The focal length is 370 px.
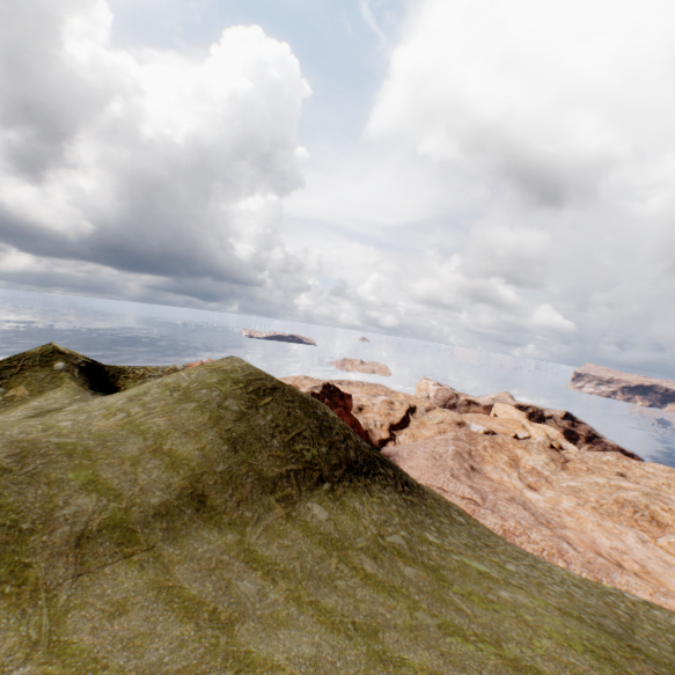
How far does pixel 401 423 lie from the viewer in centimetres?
6112

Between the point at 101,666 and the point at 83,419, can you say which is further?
the point at 83,419

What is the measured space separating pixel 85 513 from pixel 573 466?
57.1 meters

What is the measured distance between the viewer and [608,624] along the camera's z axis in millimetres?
15948

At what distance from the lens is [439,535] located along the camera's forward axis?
20818mm

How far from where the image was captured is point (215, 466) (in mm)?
16885

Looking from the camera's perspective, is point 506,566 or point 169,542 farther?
point 506,566

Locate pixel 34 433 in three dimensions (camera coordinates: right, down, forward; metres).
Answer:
(-13.34, 4.32, 16.18)

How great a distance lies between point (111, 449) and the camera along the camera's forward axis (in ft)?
53.3

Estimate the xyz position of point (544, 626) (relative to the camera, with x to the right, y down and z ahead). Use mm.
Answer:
(7594, 10704, 13677)

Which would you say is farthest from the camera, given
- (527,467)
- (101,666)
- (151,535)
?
(527,467)

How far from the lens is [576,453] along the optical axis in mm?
61527

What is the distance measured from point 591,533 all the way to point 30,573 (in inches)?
1449

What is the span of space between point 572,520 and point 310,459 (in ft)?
86.4

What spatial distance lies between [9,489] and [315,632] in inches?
436

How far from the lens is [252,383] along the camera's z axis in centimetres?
2329

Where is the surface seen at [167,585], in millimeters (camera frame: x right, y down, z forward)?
(-5169, 7582, 11203)

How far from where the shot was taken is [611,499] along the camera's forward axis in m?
37.7

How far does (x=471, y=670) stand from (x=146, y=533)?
36.4ft

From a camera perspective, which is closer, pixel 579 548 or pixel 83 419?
pixel 83 419

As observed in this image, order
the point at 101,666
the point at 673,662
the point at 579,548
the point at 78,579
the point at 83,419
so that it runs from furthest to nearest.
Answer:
the point at 579,548
the point at 83,419
the point at 673,662
the point at 78,579
the point at 101,666

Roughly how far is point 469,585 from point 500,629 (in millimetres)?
2847

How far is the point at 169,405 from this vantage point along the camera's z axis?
20.3 meters
